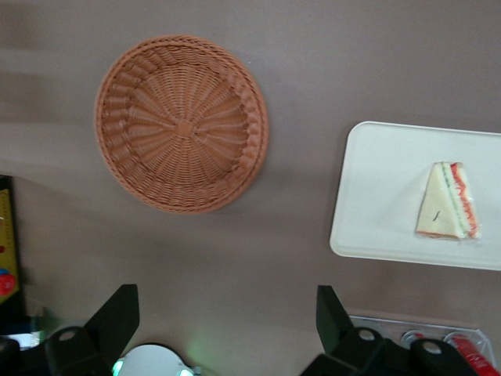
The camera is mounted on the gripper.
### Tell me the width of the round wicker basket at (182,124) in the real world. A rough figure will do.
About 0.29 meters.

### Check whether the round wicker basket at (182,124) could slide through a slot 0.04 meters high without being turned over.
no

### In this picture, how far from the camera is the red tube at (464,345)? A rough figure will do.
Looks like 0.63 meters.

